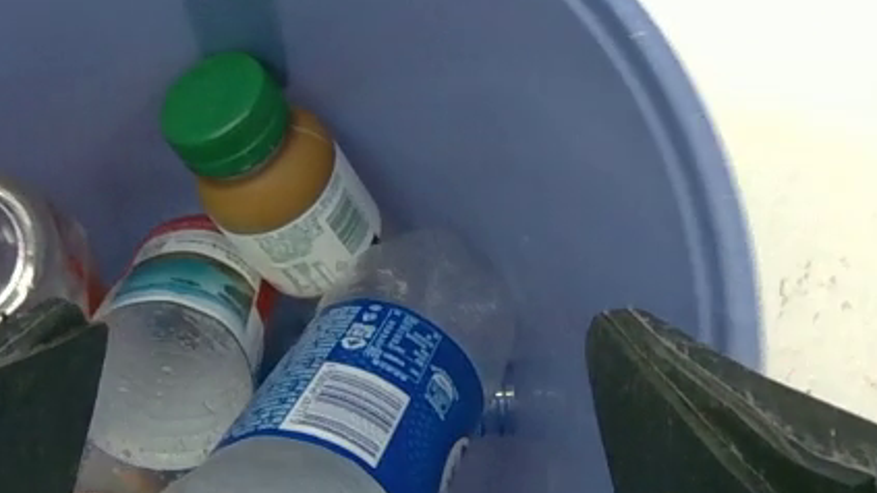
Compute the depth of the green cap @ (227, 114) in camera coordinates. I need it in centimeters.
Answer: ~28.5 cm
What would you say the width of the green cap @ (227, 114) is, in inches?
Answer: ~1.5 in
